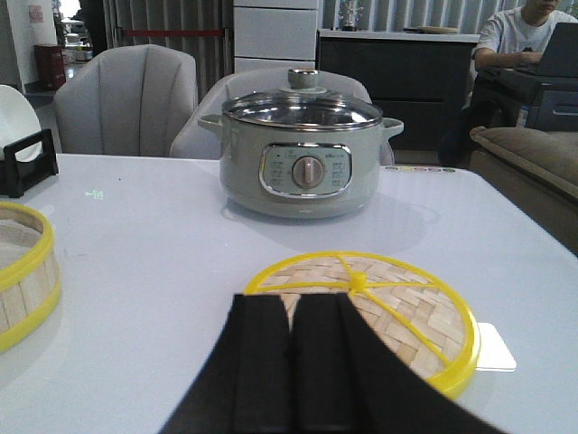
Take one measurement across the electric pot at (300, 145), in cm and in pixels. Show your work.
True size ≈ 25.0 cm
Opposite edges: (223, 104), (372, 193)
Apparent size = √((372 − 223)² + (193 − 104)²) = 174 px
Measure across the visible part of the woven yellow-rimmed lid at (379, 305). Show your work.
True size ≈ 20.9 cm
Opposite edges: (285, 260), (478, 354)
Apparent size = √((478 − 285)² + (354 − 260)²) = 215 px
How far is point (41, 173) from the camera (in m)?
0.744
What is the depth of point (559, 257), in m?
0.571
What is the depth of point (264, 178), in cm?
58.3
